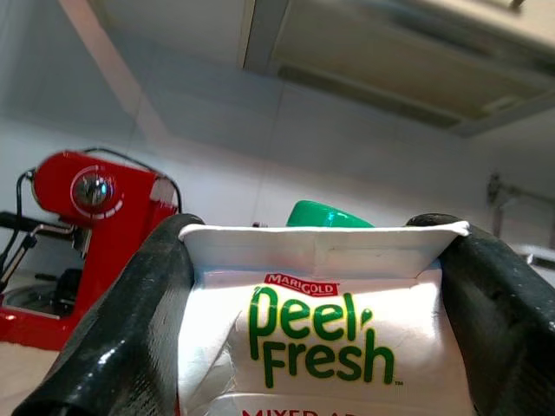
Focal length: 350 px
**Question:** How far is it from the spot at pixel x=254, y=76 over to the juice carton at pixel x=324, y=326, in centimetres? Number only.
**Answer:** 80

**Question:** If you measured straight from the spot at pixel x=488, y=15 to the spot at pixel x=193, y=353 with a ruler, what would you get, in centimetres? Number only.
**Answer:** 57

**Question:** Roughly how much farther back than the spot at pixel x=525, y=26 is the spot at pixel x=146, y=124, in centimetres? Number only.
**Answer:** 28

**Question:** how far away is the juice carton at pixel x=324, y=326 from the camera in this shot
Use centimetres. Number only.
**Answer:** 7

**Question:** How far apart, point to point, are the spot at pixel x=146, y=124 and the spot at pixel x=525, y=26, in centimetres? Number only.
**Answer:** 68

